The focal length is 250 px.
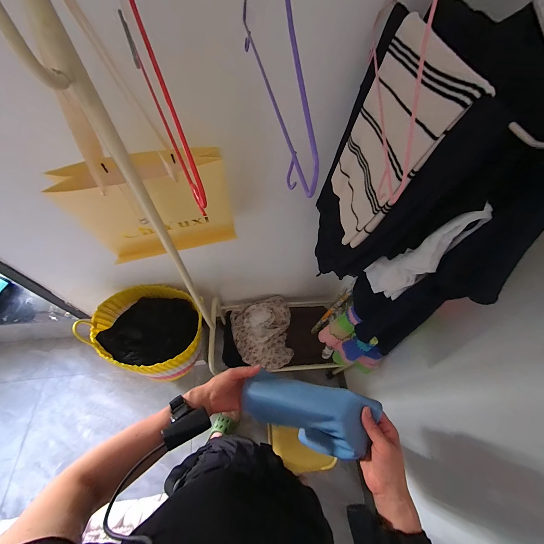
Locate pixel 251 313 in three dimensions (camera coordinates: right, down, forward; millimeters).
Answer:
(-103, 210, 1247)

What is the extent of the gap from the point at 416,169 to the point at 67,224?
115.1cm

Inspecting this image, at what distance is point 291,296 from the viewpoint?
130.6 cm

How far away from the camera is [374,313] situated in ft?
2.015

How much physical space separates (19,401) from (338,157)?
185.0 cm

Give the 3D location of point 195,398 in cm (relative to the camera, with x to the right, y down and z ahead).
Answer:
(-13.8, 22.8, 44.1)

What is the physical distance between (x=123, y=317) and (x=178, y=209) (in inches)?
29.21

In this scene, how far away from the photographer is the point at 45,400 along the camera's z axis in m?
1.247

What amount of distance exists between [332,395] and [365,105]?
1.634 feet

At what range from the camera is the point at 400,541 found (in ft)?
1.045

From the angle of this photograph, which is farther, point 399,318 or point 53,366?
point 53,366

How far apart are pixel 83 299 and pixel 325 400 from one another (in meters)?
1.183

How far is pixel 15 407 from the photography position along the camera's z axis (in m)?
1.239

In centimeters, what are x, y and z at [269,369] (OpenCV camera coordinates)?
(-1.0, 44.1, 110.8)

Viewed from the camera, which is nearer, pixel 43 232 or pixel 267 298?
pixel 43 232

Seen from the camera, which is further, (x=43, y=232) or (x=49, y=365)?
(x=49, y=365)

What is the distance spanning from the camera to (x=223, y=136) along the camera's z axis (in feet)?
2.073

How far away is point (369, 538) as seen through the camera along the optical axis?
0.328m

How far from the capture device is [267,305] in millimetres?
1264

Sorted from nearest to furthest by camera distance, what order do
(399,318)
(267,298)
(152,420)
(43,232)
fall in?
1. (152,420)
2. (399,318)
3. (43,232)
4. (267,298)

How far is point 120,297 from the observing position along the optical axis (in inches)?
41.54

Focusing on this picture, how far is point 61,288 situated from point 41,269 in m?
0.118

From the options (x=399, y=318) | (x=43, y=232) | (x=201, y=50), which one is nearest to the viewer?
(x=201, y=50)
